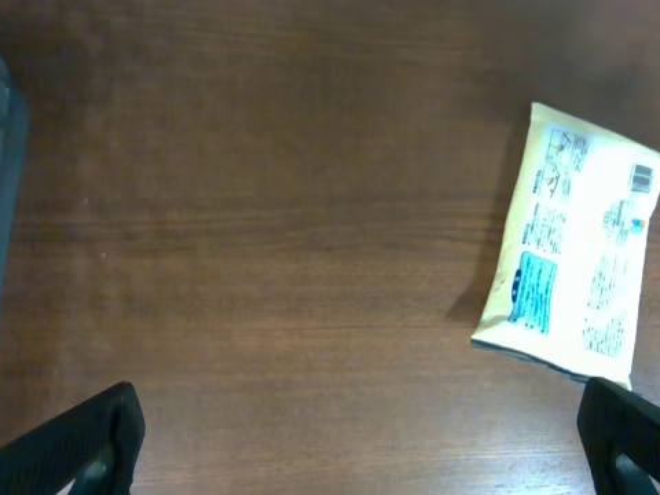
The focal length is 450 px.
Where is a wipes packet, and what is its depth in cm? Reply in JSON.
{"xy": [560, 315], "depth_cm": 36.8}
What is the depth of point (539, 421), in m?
0.368
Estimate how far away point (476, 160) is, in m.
0.394
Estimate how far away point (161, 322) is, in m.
0.340
